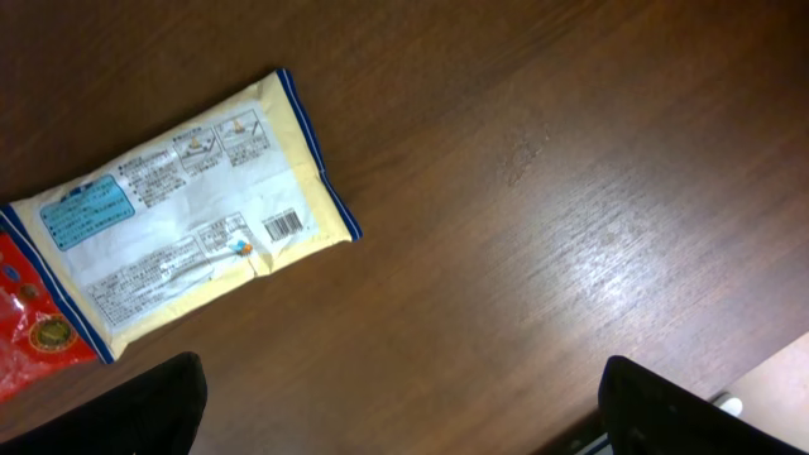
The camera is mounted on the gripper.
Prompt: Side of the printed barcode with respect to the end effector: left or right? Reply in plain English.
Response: Measured against the claw, the printed barcode lies left.

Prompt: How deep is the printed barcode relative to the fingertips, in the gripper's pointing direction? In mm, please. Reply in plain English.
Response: The forward distance from the fingertips along the gripper's axis to the printed barcode is 205 mm.

